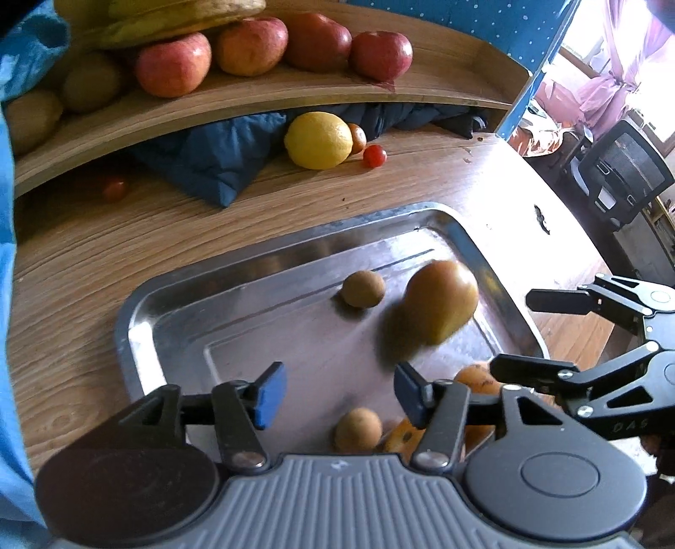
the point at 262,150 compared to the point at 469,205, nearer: the point at 262,150
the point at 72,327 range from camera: 158 millimeters
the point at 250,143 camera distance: 233 millimeters
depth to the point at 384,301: 233 millimeters
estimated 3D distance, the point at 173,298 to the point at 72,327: 85 millimeters
